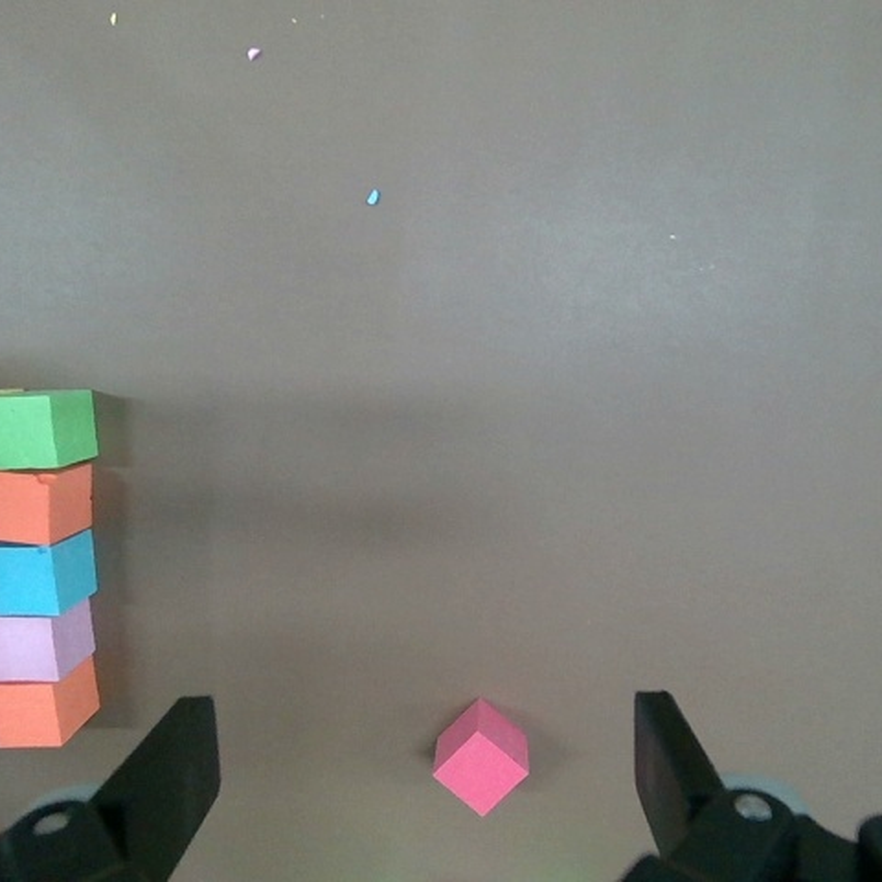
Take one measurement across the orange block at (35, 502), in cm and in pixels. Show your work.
Physical size ≈ 6.0 cm
Edge pixels: (35, 471), (35, 542)
Size in the image = 542 - 471 = 71 px
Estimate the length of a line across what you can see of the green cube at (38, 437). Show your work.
Physical size ≈ 6.1 cm
Edge pixels: (37, 391), (40, 467)
Size in the image = √((40 - 37)² + (467 - 391)²) = 76 px
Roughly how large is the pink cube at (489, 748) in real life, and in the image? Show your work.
Physical size ≈ 7.8 cm
Edge pixels: (450, 789), (513, 725)
Size in the image = √((513 - 450)² + (789 - 725)²) = 90 px
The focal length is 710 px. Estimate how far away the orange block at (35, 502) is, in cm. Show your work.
Distance from the camera = focal length × physical size / size in the image = 710 × 6.0 / 71 = 60.0 cm
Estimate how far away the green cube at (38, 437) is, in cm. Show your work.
Distance from the camera = focal length × physical size / size in the image = 710 × 6.1 / 76 = 57.0 cm
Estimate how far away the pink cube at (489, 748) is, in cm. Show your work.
Distance from the camera = focal length × physical size / size in the image = 710 × 7.8 / 90 = 61.5 cm
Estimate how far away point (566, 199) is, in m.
0.582
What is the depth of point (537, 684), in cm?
65.6
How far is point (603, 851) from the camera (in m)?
0.684
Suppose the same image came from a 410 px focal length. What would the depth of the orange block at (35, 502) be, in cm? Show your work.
Distance from the camera = focal length × physical size / size in the image = 410 × 6.0 / 71 = 34.6 cm
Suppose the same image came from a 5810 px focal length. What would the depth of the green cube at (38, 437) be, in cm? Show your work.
Distance from the camera = focal length × physical size / size in the image = 5810 × 6.1 / 76 = 466.3 cm
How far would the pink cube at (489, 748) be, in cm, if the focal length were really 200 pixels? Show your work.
Distance from the camera = focal length × physical size / size in the image = 200 × 7.8 / 90 = 17.3 cm
